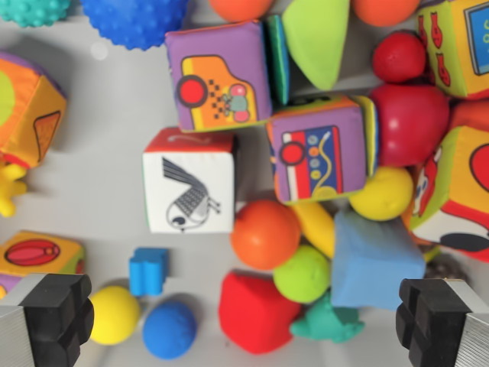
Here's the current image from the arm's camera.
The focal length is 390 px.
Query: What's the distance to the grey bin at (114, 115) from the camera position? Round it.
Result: 16 inches from the camera.
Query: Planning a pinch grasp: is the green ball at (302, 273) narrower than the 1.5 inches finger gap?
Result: No
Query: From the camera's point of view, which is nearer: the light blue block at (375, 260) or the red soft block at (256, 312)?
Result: Looks like the light blue block.
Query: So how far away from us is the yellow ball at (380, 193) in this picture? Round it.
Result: I'd estimate 14 inches.
